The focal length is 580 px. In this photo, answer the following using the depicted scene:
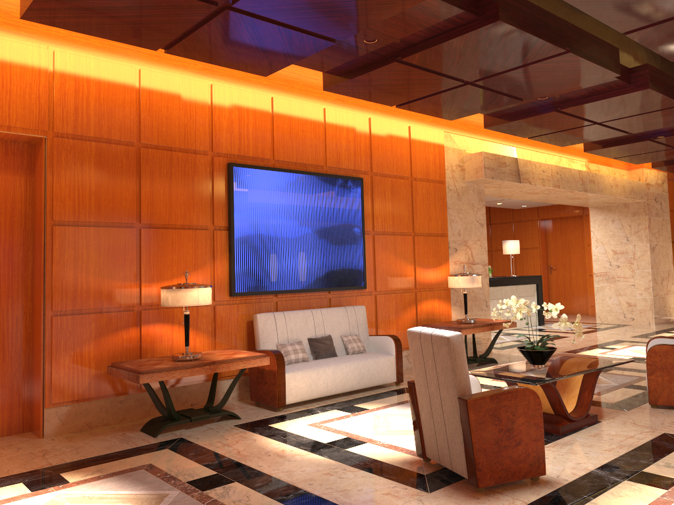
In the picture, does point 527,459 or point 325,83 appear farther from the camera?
point 325,83

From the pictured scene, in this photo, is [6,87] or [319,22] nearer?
[319,22]

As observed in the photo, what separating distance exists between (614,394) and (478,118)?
5.04m

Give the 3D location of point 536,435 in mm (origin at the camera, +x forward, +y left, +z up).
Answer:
(3669, -1257, -1300)

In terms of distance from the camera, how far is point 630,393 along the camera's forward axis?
6.11 metres

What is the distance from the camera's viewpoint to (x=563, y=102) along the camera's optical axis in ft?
23.6

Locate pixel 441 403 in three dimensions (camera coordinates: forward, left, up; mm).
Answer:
(3777, -676, -1129)

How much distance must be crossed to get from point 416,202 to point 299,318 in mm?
2794

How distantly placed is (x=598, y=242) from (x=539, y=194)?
144 inches

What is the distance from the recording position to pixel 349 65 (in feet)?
18.8

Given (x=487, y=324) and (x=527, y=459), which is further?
(x=487, y=324)

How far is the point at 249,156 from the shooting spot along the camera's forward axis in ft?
21.6

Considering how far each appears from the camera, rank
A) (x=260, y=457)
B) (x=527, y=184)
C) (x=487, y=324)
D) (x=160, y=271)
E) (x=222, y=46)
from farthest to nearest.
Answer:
(x=527, y=184) → (x=487, y=324) → (x=160, y=271) → (x=222, y=46) → (x=260, y=457)

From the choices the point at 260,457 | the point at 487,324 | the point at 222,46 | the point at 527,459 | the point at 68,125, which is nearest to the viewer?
the point at 527,459

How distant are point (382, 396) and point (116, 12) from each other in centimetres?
450

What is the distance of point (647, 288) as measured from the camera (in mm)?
12968

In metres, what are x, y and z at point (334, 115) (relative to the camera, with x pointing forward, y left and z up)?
(7.47, 0.04, 1.46)

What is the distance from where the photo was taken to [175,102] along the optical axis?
19.8ft

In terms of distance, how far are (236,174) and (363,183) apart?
1.97 metres

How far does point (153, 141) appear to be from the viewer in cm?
584

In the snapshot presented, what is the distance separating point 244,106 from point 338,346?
295 cm

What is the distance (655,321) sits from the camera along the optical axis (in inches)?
506

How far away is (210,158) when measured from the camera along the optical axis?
6.28m
